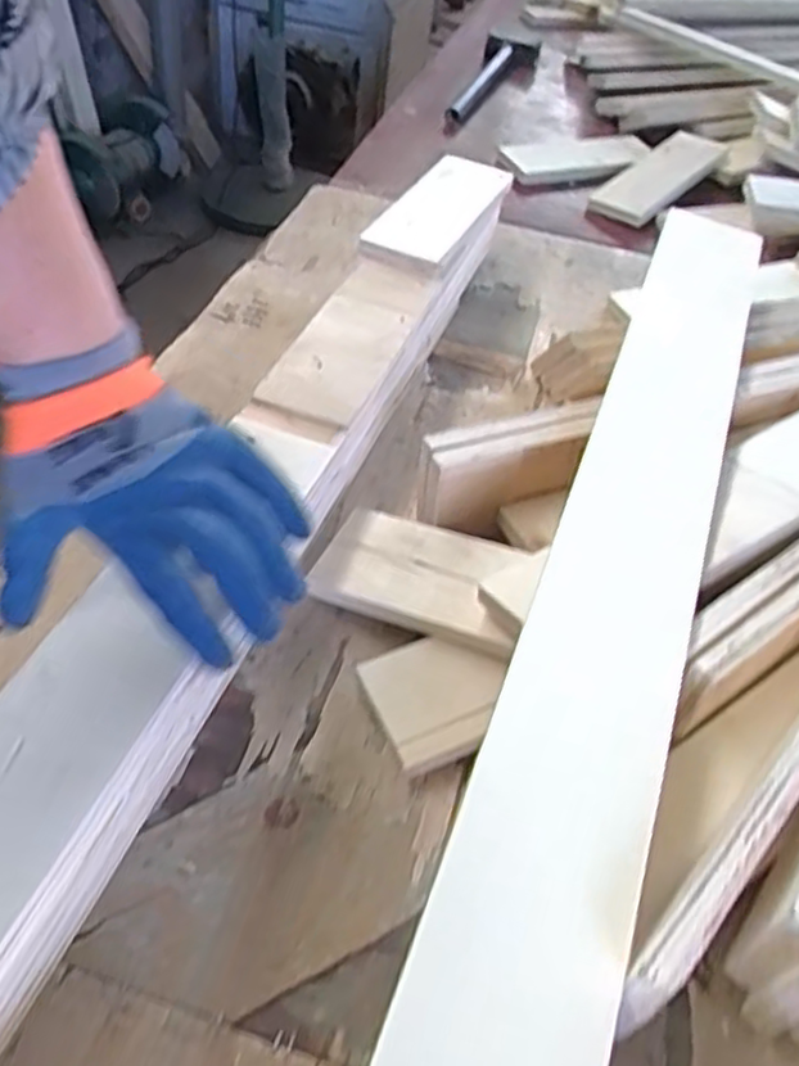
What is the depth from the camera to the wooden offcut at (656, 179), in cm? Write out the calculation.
Opposite edges: (605, 217), (707, 139)
True size across the line of sight: about 14.0 cm
Size in the image = sqrt((707 - 605)^2 + (217 - 139)^2) = 128 px
Focal length: about 850 px
Distance = focal length * true size / size in the image = 850 * 14.0 / 128 = 93.0 cm
